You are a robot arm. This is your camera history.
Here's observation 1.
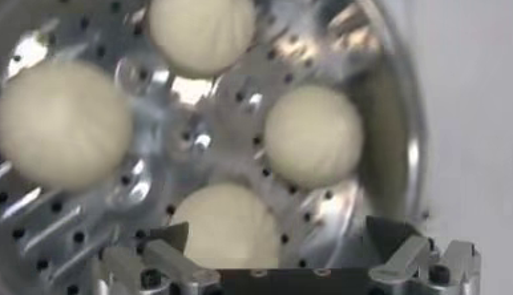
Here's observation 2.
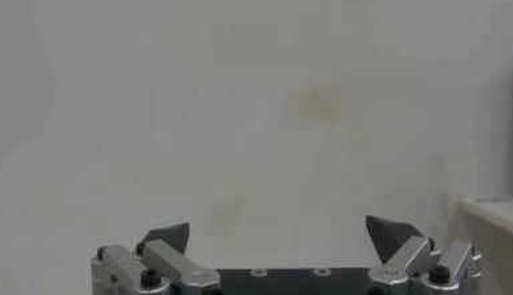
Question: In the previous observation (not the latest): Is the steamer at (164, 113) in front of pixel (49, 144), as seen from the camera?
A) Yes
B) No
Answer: B

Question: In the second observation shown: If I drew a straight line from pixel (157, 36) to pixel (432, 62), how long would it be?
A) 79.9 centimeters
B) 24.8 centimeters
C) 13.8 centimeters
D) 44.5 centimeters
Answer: D

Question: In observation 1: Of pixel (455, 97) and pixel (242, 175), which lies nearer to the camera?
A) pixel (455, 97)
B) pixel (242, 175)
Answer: B

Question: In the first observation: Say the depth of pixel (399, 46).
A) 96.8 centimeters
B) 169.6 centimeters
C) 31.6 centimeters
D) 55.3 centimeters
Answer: C

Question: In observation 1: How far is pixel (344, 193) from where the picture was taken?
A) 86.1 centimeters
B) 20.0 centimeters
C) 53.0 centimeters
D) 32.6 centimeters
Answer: D

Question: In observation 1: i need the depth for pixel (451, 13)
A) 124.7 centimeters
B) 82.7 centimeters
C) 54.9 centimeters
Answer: C

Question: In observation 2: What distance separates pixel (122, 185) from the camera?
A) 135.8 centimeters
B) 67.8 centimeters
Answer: B

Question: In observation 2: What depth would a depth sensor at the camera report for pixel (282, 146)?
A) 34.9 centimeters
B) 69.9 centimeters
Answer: B

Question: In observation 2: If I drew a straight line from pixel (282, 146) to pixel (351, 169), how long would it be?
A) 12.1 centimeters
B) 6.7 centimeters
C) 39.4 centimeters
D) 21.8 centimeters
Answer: A

